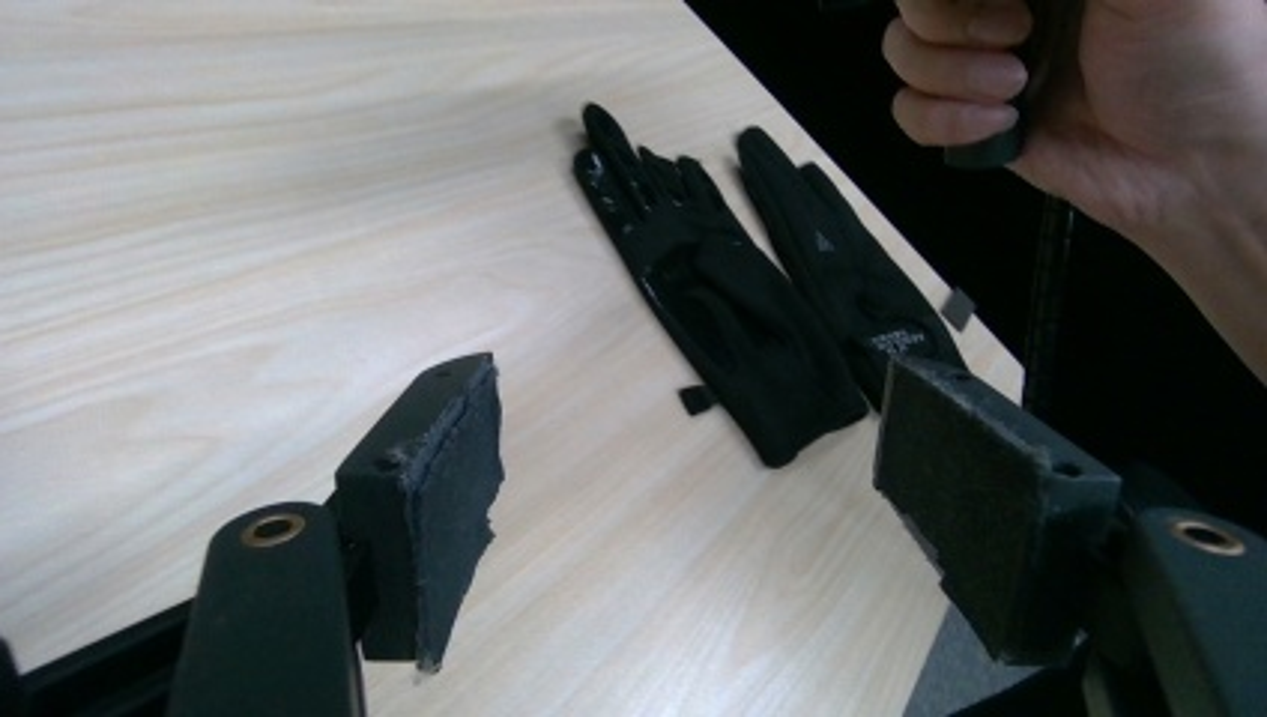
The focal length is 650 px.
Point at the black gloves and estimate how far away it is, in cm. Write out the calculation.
Position in the image: (748, 300)
Edge pixels: (586, 112), (821, 436)
Apparent span = √((821 - 586)² + (436 - 112)²) = 400 px
Actual span ≈ 21.0 cm
Distance from the camera = focal length · actual span / apparent span = 650 · 21.0 / 400 = 34.1 cm
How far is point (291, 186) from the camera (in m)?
0.257
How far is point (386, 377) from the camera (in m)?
0.235
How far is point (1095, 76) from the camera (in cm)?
18.6
